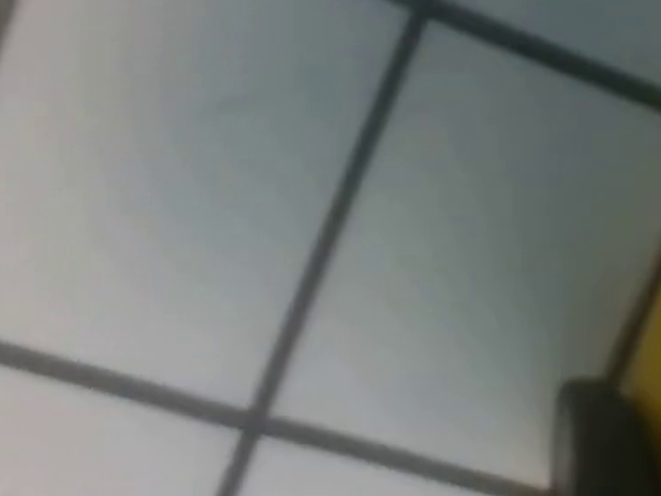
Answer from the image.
The distance between the lens and the point at x=281, y=407 is 13.7 centimeters.
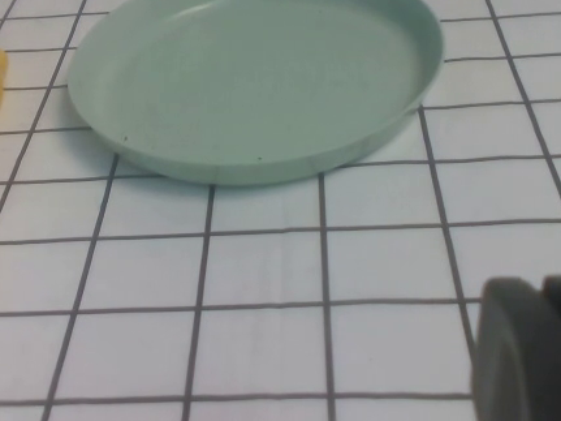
The distance between the lens and the point at x=263, y=390 is 27.5 centimeters.
